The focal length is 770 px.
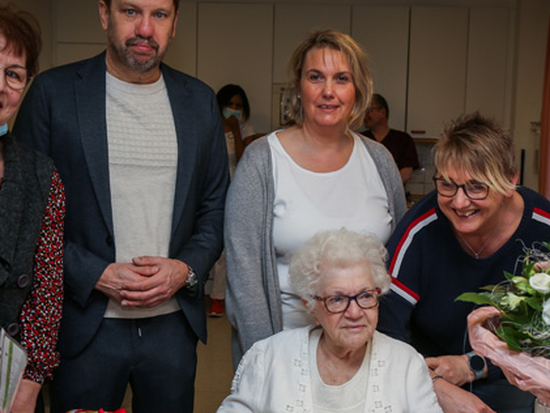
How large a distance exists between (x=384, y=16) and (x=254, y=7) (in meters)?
1.27

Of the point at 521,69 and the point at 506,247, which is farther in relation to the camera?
the point at 521,69

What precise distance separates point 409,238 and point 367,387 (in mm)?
442

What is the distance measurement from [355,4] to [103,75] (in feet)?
18.8

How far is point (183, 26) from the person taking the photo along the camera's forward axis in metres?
7.64

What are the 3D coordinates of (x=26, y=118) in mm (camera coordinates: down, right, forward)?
(-239, -674, 2127)

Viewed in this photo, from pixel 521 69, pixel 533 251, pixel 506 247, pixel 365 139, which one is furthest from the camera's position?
pixel 521 69

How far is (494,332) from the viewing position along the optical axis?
4.83 ft

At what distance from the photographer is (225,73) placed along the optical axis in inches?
302

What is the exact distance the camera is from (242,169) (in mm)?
2231

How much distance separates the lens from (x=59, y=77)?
213 cm

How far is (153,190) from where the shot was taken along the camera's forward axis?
2.14 meters

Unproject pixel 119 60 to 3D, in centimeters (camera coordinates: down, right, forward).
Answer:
(-40, -43, 215)

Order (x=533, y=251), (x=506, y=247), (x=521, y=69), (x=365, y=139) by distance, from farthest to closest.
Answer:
(x=521, y=69) → (x=365, y=139) → (x=506, y=247) → (x=533, y=251)

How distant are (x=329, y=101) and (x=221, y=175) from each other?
391mm

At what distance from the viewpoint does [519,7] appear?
7.08 meters

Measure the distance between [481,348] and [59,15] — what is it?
7.18 meters

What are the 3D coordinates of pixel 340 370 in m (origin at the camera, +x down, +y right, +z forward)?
(0.42, 0.17, 1.95)

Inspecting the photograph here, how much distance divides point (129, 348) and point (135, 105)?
676 millimetres

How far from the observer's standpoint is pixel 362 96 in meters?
2.32

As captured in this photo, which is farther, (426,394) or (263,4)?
(263,4)

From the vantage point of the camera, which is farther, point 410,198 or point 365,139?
point 410,198

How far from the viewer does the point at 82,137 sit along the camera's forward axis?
2081mm
